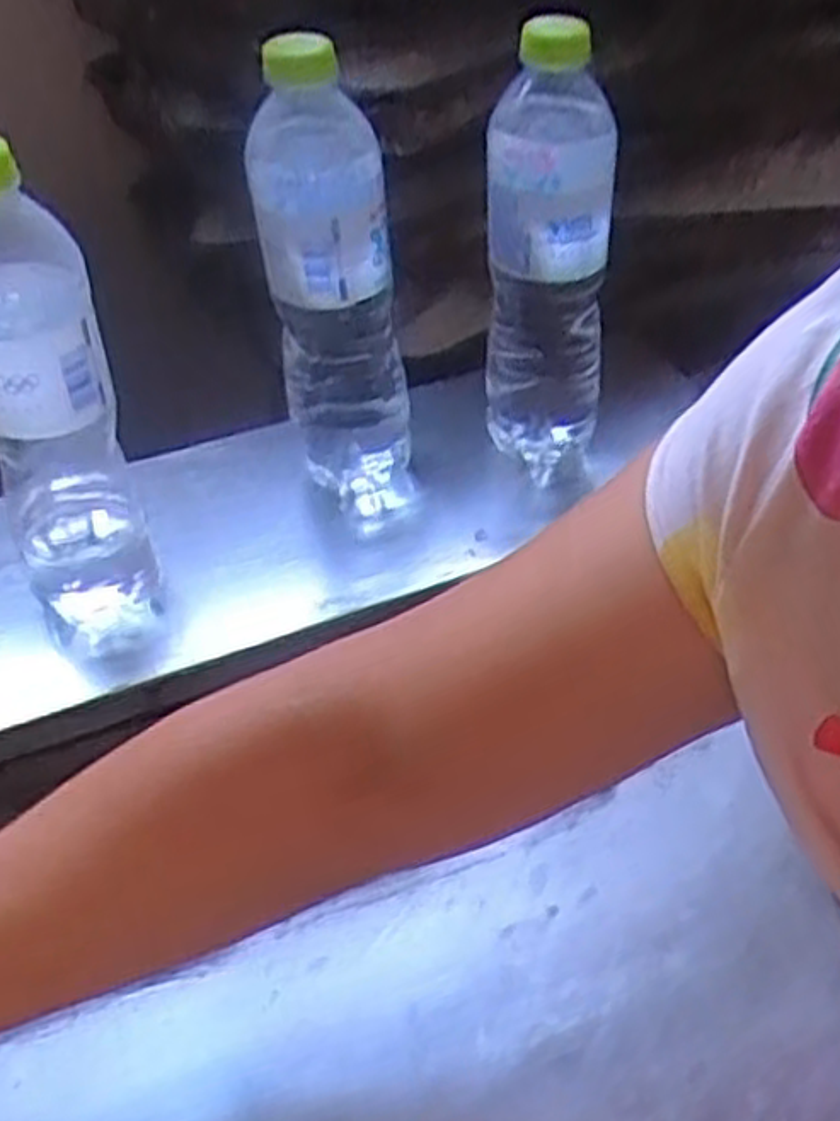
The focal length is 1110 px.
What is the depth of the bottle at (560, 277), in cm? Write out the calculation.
Opposite edges: (554, 12), (548, 486)
True size ≈ 25.8 cm
Size in the image = √((554 − 548)² + (486 − 12)²) = 474 px
Depth = focal length × true size / size in the image = 1110 × 25.8 / 474 = 60.4 cm
